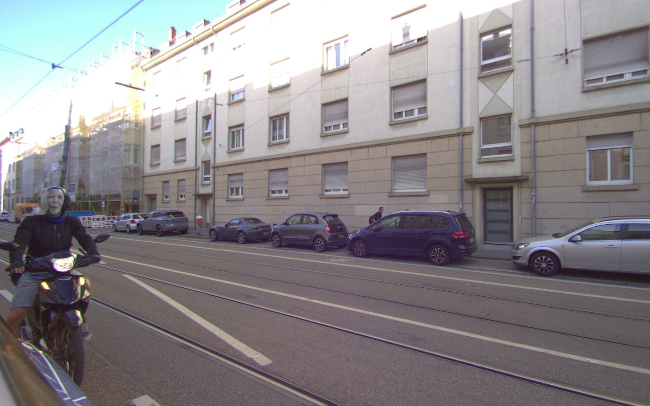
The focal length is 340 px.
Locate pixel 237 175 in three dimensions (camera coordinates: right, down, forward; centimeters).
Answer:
(-558, -177, 2291)

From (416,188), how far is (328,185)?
4.94 m

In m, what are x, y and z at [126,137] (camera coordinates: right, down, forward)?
(-18.27, -5.89, 31.96)

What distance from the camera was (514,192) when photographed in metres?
13.0

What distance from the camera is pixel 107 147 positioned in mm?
32062

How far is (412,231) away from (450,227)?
1.17 meters

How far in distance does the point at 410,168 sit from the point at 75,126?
3924 centimetres

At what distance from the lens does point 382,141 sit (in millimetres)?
15847

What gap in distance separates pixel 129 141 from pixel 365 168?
24.5 m

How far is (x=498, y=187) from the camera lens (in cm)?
1330

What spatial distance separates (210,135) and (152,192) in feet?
26.3

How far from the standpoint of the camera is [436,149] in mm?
14372

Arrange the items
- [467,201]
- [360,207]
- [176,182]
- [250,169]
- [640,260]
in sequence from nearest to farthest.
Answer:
[640,260], [467,201], [360,207], [250,169], [176,182]

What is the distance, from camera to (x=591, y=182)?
11.4 metres

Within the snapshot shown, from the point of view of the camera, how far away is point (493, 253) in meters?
11.9

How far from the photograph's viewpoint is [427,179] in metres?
14.7

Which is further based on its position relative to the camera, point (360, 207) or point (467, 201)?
point (360, 207)

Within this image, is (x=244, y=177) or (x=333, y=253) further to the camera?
(x=244, y=177)

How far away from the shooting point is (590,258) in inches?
319

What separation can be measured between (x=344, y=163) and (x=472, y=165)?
247 inches

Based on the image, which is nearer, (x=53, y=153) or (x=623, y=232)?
(x=623, y=232)

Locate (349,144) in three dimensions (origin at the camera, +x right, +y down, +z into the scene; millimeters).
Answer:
(1511, -2823, 17067)

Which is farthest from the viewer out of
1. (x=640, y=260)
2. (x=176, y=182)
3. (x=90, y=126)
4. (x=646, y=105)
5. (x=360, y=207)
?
(x=90, y=126)
